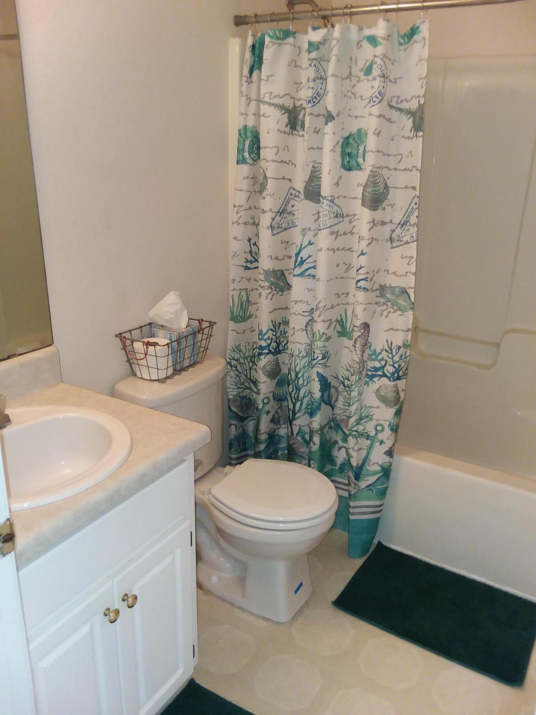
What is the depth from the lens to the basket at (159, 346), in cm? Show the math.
Opposite edges: (125, 355), (216, 322)
True size parallel to the image plane ~ 32.6 cm
Size in the image = sqrt((216 - 125)**2 + (355 - 322)**2) = 97 px
Focal length ~ 600 px
Distance = focal length * true size / size in the image = 600 * 32.6 / 97 = 201.6 cm
